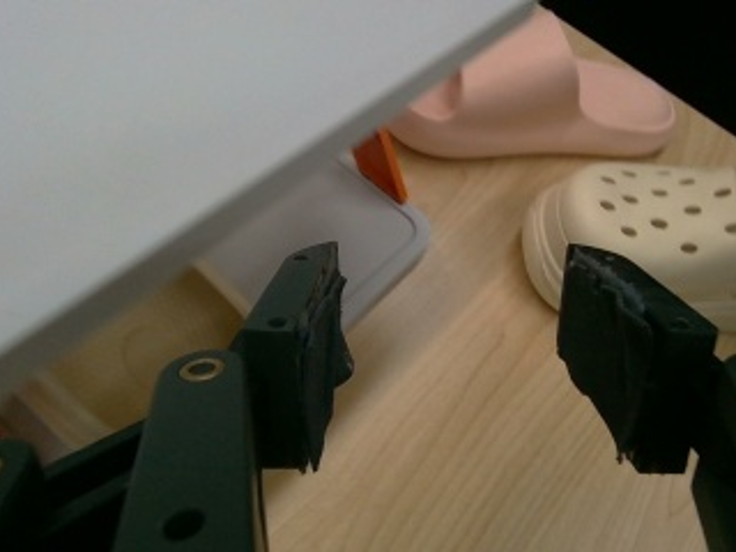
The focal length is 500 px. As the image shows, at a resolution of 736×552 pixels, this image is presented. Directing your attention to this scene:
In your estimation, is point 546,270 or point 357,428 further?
point 546,270

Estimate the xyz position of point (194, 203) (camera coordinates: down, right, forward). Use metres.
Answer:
(-0.015, -0.036, 0.106)

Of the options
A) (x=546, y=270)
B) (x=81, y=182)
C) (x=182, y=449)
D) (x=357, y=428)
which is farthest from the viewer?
(x=546, y=270)

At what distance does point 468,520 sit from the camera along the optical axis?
0.24 metres

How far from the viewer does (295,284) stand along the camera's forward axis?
0.294 feet

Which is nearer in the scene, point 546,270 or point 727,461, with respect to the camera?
point 727,461

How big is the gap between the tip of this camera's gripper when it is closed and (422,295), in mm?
193

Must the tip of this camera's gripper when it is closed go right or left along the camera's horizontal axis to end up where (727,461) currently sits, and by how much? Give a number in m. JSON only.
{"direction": "right", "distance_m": 0.032}

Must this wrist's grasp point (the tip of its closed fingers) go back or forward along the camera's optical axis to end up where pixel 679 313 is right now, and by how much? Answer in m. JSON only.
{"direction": "back", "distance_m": 0.037}

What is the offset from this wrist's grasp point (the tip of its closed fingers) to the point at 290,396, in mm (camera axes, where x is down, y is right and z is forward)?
(16, -29, -34)

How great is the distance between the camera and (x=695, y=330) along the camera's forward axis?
0.227 feet

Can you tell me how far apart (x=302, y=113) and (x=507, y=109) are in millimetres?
247

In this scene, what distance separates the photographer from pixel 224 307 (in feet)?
0.74

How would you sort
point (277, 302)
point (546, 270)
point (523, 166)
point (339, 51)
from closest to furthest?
point (277, 302) < point (339, 51) < point (546, 270) < point (523, 166)

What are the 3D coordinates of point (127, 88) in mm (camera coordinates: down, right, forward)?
(-44, -56, 121)

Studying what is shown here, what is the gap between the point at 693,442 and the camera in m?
0.07

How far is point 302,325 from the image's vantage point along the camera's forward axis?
0.255 feet

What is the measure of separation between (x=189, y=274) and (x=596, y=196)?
0.722 feet

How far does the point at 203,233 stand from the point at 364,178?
23.0 centimetres

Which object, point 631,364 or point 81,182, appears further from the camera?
point 81,182

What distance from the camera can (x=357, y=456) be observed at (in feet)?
0.82

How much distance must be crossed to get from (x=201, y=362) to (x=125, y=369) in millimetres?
159

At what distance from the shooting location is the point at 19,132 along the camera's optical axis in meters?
0.11

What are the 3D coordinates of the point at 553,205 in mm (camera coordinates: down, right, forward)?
(-42, 110, 290)

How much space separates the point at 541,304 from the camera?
1.023 feet

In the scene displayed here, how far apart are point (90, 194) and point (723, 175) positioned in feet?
1.07

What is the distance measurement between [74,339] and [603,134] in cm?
38.1
